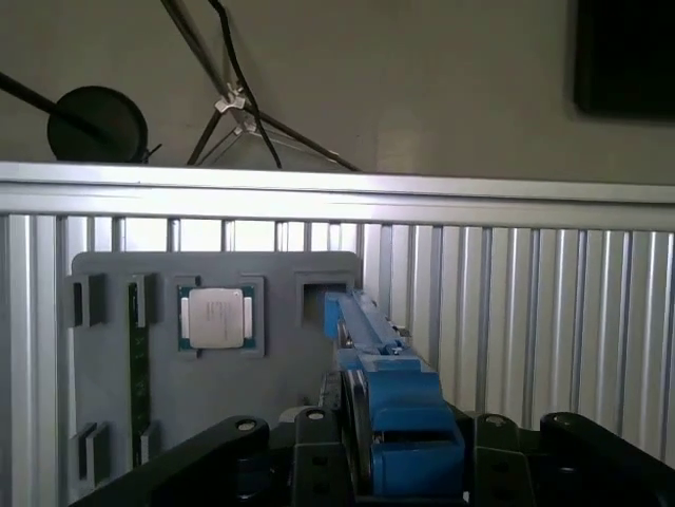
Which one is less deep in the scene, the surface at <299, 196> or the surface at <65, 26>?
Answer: surface at <299, 196>
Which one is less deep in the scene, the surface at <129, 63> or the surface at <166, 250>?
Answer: surface at <166, 250>
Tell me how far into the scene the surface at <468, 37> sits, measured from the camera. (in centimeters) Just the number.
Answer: 115.5
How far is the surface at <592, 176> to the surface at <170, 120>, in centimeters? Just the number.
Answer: 119.9
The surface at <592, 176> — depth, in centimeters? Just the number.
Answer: 119.8
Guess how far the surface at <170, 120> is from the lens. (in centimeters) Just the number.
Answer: 108.7
